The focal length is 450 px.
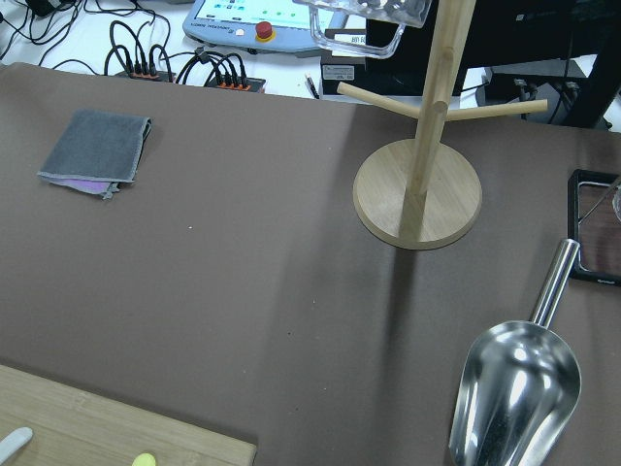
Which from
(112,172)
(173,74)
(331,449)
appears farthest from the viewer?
(173,74)

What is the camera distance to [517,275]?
0.49 metres

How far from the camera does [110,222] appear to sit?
570mm

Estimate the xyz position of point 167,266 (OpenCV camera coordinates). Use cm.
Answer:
(-17.2, 4.2, 53.4)

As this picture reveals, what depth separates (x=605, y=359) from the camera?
43.9 centimetres

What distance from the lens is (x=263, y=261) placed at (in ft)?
1.72

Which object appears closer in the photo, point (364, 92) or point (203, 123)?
point (364, 92)

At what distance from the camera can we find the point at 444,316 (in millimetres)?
474

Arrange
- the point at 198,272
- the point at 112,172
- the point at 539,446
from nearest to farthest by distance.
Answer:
the point at 539,446
the point at 198,272
the point at 112,172

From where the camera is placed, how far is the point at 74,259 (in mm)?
550

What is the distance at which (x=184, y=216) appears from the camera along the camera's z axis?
0.56 metres

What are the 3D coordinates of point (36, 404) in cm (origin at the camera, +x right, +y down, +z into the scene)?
(-28.1, 17.7, 45.7)

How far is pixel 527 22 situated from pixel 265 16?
0.47m

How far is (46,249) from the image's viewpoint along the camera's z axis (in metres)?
0.56

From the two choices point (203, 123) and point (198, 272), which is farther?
point (203, 123)

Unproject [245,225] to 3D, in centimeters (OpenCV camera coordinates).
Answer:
(-8.2, -0.7, 54.9)

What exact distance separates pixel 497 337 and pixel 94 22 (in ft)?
3.13

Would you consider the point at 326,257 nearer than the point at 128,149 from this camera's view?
Yes

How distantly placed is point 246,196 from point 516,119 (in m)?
0.36

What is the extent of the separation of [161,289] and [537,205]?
448 millimetres

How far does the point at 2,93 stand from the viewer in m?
0.70

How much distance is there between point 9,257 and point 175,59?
460 mm

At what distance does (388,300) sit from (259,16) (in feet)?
2.00
